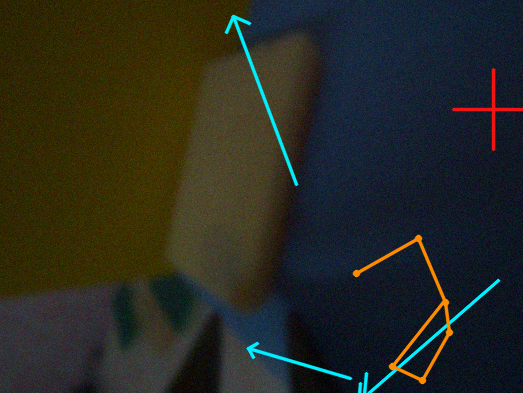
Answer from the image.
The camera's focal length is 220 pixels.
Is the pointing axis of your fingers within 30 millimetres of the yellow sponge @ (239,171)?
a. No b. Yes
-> a
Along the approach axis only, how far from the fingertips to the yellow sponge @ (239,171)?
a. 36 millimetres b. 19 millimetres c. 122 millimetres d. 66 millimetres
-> a
